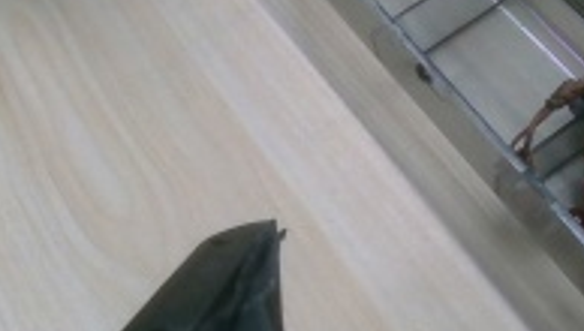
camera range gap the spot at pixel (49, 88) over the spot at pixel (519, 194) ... 9 centimeters.
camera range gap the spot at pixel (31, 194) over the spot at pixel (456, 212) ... 4 centimeters.
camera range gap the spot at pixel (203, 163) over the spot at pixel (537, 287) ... 5 centimeters.
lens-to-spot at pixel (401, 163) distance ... 20 centimeters.
